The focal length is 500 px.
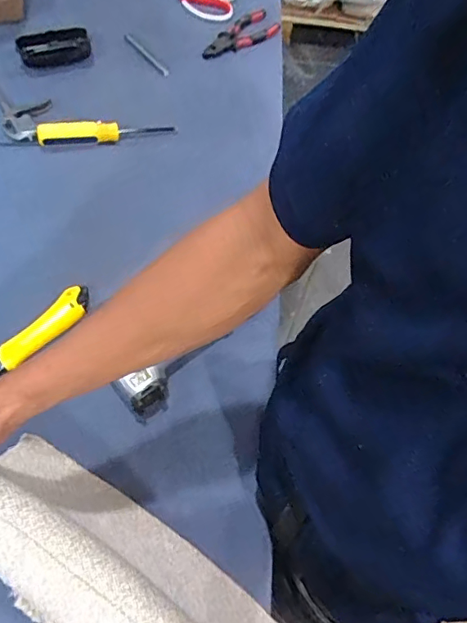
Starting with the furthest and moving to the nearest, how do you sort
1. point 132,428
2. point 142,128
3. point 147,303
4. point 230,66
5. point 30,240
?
point 230,66 → point 142,128 → point 30,240 → point 132,428 → point 147,303

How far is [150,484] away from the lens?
1.855ft

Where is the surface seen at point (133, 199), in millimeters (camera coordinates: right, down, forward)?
(-146, -161, 741)

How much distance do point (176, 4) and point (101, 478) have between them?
0.791 metres

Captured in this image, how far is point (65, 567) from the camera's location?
323 mm

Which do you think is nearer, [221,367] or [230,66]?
[221,367]

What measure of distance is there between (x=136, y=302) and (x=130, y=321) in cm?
1.5

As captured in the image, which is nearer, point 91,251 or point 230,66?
point 91,251

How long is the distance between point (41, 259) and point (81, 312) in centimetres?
10.8

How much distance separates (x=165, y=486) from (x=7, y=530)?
256 mm

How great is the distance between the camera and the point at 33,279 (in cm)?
66.9

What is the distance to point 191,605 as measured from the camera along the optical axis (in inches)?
18.86

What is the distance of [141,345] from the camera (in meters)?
0.388

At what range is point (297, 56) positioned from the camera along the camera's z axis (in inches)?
75.76

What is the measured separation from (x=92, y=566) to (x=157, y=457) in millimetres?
252

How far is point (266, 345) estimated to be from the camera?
0.646 m

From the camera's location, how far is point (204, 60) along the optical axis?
0.847m

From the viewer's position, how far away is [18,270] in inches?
25.92

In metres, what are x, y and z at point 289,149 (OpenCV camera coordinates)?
(0.037, -0.108, 0.351)

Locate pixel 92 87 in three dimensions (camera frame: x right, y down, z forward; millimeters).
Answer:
(-218, -341, 794)

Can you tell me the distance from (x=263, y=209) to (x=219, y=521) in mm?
375

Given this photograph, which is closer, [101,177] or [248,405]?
[248,405]

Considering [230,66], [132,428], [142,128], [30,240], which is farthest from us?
[230,66]
